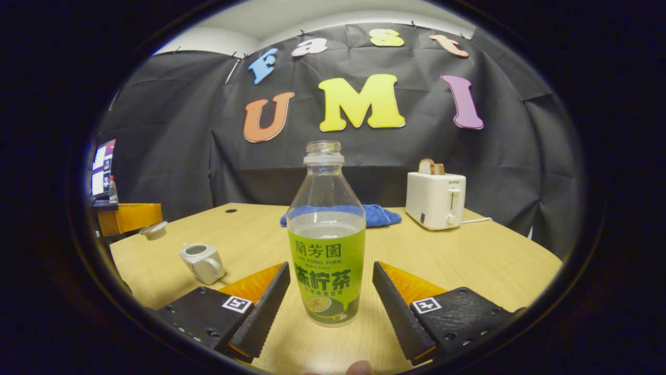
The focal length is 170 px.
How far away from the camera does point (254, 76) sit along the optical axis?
2.569ft

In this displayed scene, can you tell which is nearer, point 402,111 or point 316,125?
point 402,111

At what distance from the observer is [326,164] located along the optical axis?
4.74 inches

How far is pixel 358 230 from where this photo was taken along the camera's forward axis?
0.118 m

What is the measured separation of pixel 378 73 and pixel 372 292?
888mm

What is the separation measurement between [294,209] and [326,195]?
2.7cm

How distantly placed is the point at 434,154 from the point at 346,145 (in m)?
0.356

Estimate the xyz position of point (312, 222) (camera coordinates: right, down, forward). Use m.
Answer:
(-0.016, 0.024, 0.114)

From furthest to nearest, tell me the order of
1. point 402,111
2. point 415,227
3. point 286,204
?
point 286,204, point 402,111, point 415,227

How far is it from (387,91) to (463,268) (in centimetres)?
74.3

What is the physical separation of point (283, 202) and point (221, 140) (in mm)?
645

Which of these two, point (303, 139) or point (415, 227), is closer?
point (415, 227)

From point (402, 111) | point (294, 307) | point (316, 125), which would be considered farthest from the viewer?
point (316, 125)

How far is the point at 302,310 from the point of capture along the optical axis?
15.8 centimetres

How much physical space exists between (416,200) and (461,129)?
40.6 cm

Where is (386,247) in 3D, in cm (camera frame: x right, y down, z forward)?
(11.5, 14.0, 34.0)

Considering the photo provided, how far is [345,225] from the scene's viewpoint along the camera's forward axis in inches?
4.50

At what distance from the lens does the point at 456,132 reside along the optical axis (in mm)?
492

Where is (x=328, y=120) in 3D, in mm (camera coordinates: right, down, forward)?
(-31, -347, 657)

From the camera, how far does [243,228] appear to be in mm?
443

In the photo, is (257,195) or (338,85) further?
(257,195)

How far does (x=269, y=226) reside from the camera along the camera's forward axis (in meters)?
0.476

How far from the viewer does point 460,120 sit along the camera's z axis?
457mm
